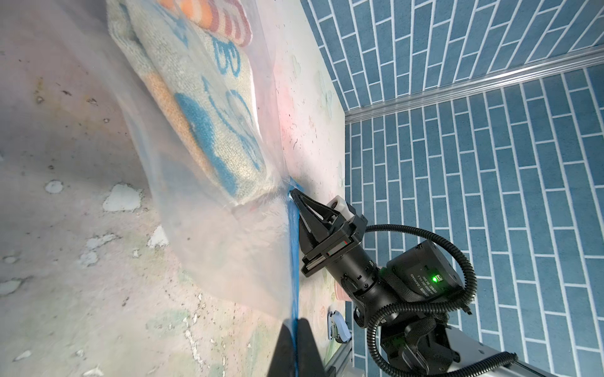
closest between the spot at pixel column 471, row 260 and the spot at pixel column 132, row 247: spot at pixel column 132, row 247
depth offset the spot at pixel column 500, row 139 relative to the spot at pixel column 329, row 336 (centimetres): 11.4
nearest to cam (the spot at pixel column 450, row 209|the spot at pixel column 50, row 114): spot at pixel column 50, row 114
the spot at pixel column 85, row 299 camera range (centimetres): 12.2
